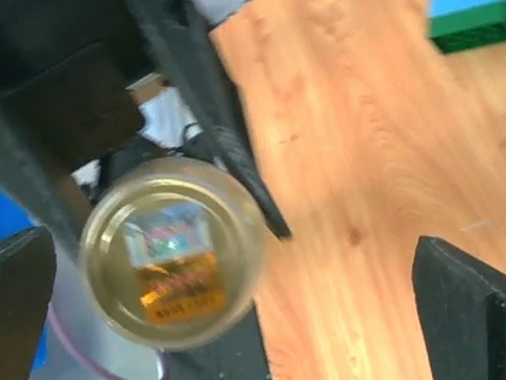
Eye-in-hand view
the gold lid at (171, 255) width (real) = 4.2 cm
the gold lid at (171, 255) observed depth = 14.1 cm
